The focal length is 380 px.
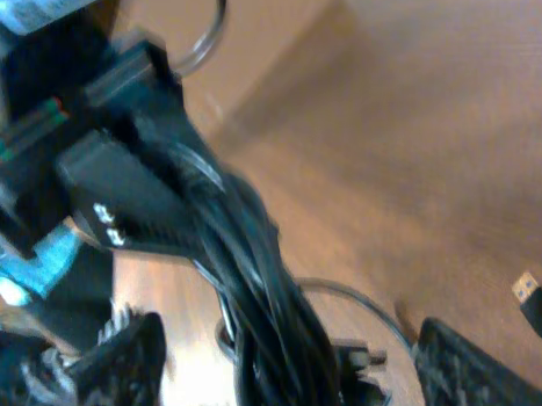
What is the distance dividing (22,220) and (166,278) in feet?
1.546

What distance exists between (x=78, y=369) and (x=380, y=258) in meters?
0.273

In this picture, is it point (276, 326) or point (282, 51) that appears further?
point (282, 51)

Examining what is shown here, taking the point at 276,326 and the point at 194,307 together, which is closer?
the point at 276,326

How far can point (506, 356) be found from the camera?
0.200 m

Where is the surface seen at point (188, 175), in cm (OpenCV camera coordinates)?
(-3.2, -1.1, 15.1)

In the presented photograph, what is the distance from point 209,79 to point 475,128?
0.637 meters

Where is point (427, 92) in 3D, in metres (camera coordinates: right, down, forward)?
(0.173, -0.122, 0.404)

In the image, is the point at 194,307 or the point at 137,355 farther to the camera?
the point at 194,307

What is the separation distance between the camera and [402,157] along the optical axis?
0.367 m

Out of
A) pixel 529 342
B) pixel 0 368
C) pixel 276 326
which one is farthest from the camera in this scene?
pixel 0 368

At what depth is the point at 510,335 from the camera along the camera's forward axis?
206 millimetres

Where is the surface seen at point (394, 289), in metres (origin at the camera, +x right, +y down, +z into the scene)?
(0.094, 0.066, 0.281)

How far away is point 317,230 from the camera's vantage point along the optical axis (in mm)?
394

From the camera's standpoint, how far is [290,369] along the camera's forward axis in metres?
0.118

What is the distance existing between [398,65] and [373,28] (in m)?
0.175

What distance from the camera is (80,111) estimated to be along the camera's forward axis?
0.149m

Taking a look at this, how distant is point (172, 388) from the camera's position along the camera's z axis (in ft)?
1.333

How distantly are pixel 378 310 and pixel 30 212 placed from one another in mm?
232

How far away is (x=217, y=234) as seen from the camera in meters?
0.141

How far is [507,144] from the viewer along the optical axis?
0.937 feet

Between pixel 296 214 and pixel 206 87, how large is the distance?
1.667 feet

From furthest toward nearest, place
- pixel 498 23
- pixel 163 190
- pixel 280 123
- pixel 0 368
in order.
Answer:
pixel 280 123 > pixel 498 23 > pixel 0 368 > pixel 163 190
